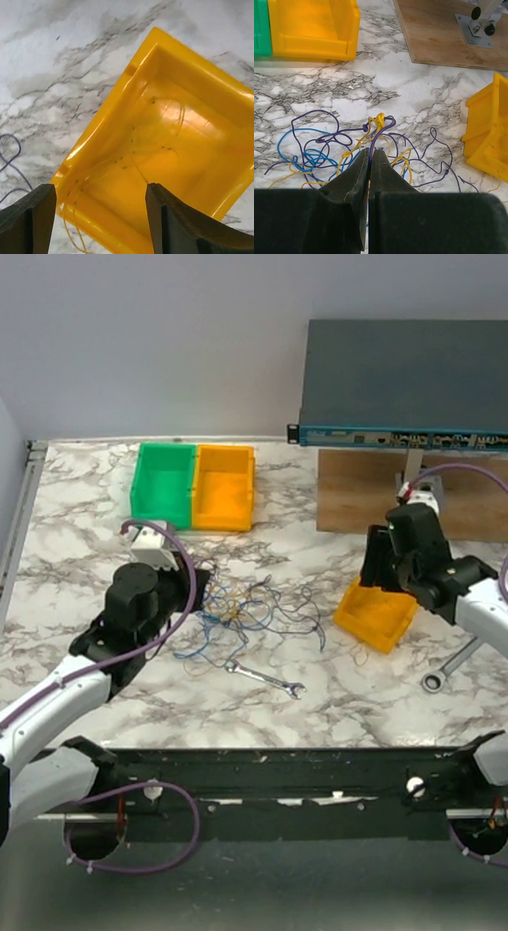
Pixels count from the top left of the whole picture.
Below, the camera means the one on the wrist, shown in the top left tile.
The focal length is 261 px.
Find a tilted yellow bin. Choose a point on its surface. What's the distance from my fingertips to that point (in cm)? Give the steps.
Where the fingertips would meet: at (100, 189), depth ≈ 14.9 cm
Tilted yellow bin: at (182, 153), depth ≈ 25.9 cm
Forward = object depth − fingertip depth = 25.9 − 14.9 = 11.0 cm
Right of the fingertips ≈ 7.7 cm
Down from the fingertips ≈ -2.1 cm
Distance = √(forward² + right² + down²) = √(11.0² + 7.7² + (-2.1)²) = 13.6 cm
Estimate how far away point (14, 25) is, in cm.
27.5
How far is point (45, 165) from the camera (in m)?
0.28
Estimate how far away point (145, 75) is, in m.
0.21
